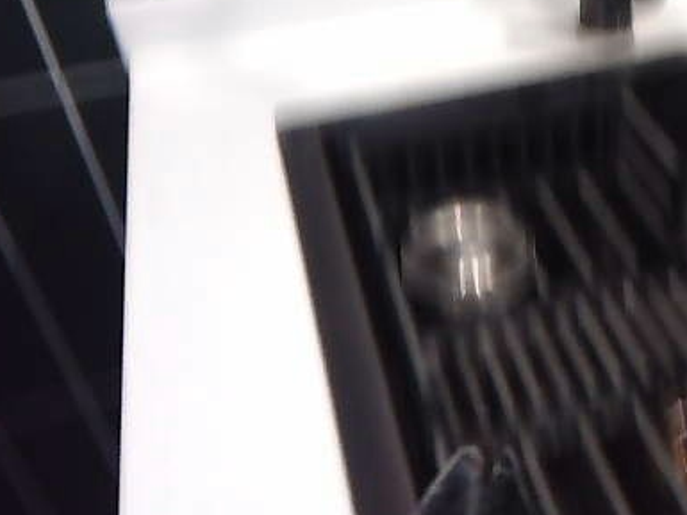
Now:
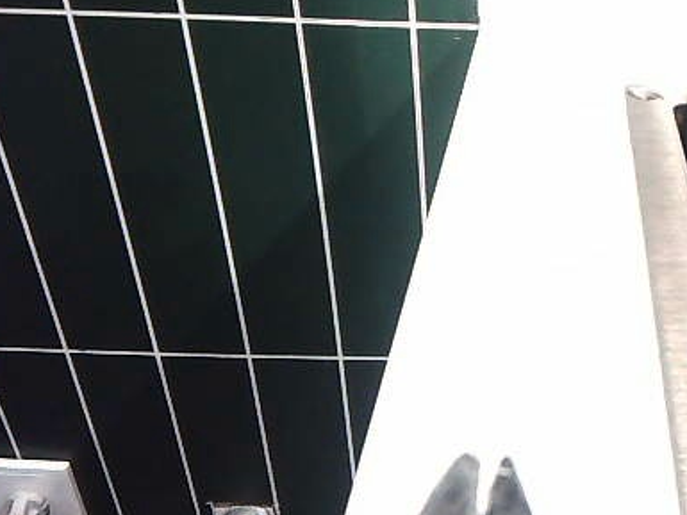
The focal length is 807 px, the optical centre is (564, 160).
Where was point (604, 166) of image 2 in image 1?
[264, 196]
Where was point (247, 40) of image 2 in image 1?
out of view
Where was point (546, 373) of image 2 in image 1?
[241, 392]
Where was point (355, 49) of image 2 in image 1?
[1, 105]
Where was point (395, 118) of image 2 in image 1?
[63, 158]
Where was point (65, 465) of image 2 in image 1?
out of view
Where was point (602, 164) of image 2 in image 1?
[262, 195]
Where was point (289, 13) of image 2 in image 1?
out of view
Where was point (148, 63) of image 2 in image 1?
out of view
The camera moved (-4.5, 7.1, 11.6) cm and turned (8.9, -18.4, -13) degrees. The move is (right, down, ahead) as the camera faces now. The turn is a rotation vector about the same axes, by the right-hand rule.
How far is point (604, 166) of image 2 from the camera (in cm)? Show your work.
In image 1: (264, 196)
Lens distortion: small
Corrected for the turn = (264, 196) rotated by (-8.9, 18.4, 13) degrees = (518, 280)
Disparity in y = 280 − 166 = 114 px
Pixels from centre = 280 − 160 = 120 px
Depth = (focal length × move down − pixels from centre × move ahead) ÷ disparity = (807 × 7.1 − 120 × 11.6) ÷ 114 = (5729.7 − 1392) ÷ 114 = 4337.7 ÷ 114 = 38.0 cm
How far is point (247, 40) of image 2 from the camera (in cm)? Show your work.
In image 1: out of view, so can't triangulate
Estimated depth ≈ 56.5 cm
